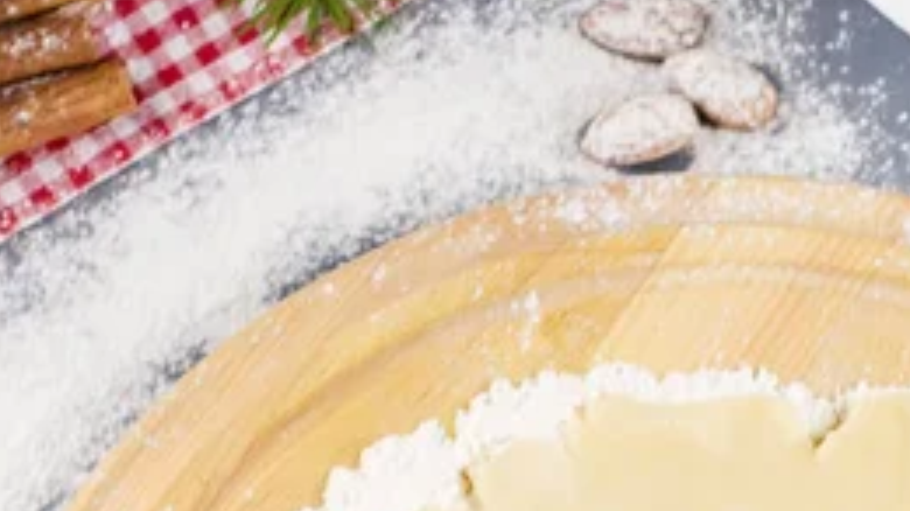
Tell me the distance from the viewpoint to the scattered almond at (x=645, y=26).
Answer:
about 63.7 cm
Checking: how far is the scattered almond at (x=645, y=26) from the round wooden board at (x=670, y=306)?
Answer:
about 5.5 cm
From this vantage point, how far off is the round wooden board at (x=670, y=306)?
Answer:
about 63.0 cm
